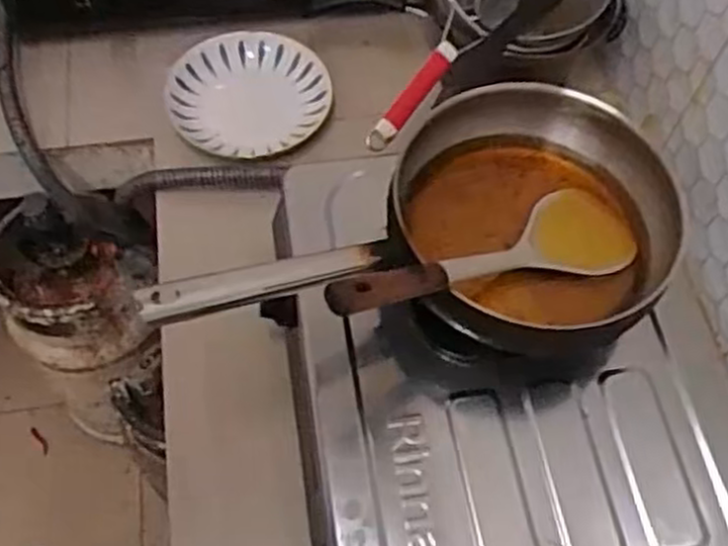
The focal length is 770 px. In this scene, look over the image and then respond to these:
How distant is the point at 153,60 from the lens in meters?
1.075

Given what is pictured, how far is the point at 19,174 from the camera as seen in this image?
38.60 inches

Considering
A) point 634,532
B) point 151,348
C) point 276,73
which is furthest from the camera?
point 151,348

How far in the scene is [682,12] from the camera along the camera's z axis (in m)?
0.873

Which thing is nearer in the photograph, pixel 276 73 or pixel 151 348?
pixel 276 73

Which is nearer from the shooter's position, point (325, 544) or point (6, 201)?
point (325, 544)

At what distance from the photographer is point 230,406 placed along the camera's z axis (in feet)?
2.776

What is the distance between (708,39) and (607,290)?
13.35 inches

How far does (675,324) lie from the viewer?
0.900 m

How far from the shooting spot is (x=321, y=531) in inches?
25.26

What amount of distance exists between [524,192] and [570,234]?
60 millimetres

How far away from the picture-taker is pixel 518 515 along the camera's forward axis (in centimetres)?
63.0

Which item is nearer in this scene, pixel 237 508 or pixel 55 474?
pixel 237 508

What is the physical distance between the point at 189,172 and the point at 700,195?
1.933 feet

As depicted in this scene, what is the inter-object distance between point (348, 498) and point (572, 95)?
0.416 meters

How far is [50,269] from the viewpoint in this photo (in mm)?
1186

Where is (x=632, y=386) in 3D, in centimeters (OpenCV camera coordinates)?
(24.3, 10.3, 69.4)

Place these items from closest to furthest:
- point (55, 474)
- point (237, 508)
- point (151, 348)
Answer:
point (237, 508) → point (151, 348) → point (55, 474)

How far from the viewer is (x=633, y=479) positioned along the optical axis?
657mm

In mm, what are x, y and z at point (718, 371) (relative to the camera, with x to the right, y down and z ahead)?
(390, 108, 842)

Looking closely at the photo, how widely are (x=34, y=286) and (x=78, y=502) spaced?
53.9cm

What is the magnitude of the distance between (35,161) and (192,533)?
0.500m

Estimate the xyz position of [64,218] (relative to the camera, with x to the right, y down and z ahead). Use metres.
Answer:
(-0.430, -0.079, 1.100)
